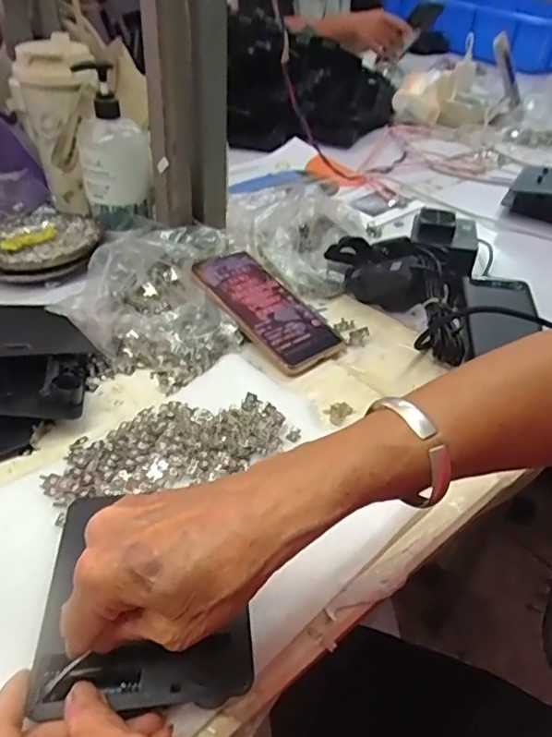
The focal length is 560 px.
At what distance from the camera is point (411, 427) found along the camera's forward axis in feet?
0.881

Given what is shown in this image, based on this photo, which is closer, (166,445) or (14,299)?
(166,445)

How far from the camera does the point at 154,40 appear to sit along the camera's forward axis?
0.493m

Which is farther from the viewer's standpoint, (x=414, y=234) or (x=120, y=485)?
(x=414, y=234)

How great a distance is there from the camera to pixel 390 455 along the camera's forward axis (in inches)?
10.02

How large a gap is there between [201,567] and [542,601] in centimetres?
118.7

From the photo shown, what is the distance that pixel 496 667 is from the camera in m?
1.059

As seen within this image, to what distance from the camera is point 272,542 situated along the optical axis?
23.5 cm

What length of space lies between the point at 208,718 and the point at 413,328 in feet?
1.298

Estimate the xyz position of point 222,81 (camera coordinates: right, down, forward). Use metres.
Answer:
(-0.052, -0.280, 0.550)

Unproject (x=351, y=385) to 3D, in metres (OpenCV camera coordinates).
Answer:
(0.066, 0.015, 0.494)

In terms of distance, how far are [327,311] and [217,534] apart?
38.7 centimetres

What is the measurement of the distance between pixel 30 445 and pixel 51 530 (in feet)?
0.285

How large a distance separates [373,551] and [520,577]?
1015mm

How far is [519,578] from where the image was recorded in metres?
1.206

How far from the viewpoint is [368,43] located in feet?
4.193

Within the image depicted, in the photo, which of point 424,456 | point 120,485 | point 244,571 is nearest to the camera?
point 244,571

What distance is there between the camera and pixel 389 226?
0.740 m

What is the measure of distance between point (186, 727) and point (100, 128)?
1.798 feet

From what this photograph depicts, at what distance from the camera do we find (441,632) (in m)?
1.086

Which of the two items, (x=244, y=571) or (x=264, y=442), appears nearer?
(x=244, y=571)

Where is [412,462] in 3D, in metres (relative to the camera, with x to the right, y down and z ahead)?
(0.062, 0.043, 0.258)

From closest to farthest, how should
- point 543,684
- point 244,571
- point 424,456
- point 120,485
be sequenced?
point 244,571
point 424,456
point 120,485
point 543,684
